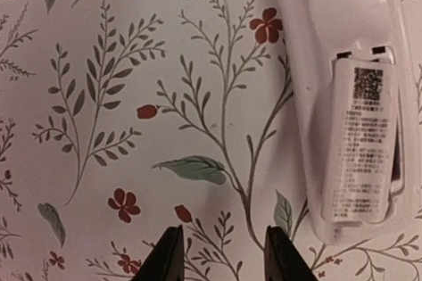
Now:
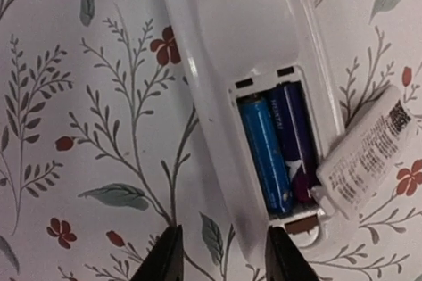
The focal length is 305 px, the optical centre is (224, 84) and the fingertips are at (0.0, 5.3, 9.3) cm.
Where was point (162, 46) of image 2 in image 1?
[261, 26]
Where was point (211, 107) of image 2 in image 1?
[310, 75]
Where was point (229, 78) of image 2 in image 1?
[332, 48]
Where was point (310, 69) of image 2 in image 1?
[398, 52]
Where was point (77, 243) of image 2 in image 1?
[139, 216]
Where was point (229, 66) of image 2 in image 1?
[333, 36]
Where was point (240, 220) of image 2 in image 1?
[322, 194]
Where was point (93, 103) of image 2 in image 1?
[185, 74]
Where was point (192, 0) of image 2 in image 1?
out of view
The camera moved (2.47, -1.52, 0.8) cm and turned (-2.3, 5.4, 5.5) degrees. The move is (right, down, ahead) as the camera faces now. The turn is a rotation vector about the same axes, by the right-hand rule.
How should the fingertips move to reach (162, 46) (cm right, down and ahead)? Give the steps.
Same point in image 1: (261, 26)
Lens distortion: small
With the camera's turn undone = (261, 26) rotated by (2.3, -5.4, -5.5) degrees = (226, 12)
Shift in x = 226 - 162 = 64 px
Pixels from centre = 226 - 224 = 2 px
Depth = (focal length × move right - pixels from centre × move ahead) / shift = (305 × 2.47 - 2 × 0.8) / 64 = (753.35 - 1.6) / 64 = 751.75 / 64 = 11.7 cm
Right of the camera = (x - centre x) × depth / focal length = (162 - 224) × 11.7 / 305 = -2.4 cm
Down from the camera = (y - centre y) × depth / focal length = (46 - 84) × 11.7 / 305 = -1.5 cm
From the fingertips = (right, down, depth) - fingertips = (-2.4, -1.5, 11.7) - (0.0, 5.3, 9.3) = (-2.4, -6.8, 2.4) cm
Would closing now pinch that exact spot? no
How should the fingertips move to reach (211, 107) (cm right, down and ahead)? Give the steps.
Same point in image 1: (310, 75)
Lens distortion: small
With the camera's turn undone = (310, 75) rotated by (2.3, -5.4, -5.5) degrees = (278, 56)
Shift in x = 278 - 211 = 67 px
Pixels from centre = 278 - 224 = 54 px
Depth = (focal length × move right - pixels from centre × move ahead) / shift = (305 × 2.47 - 54 × 0.8) / 67 = (753.35 - 43.2) / 67 = 710.15 / 67 = 10.6 cm
Right of the camera = (x - centre x) × depth / focal length = (211 - 224) × 10.6 / 305 = -0.5 cm
Down from the camera = (y - centre y) × depth / focal length = (107 - 84) × 10.6 / 305 = 0.8 cm
From the fingertips = (right, down, depth) - fingertips = (-0.5, 0.8, 10.6) - (0.0, 5.3, 9.3) = (-0.5, -4.5, 1.3) cm
Would closing now pinch that exact spot? no
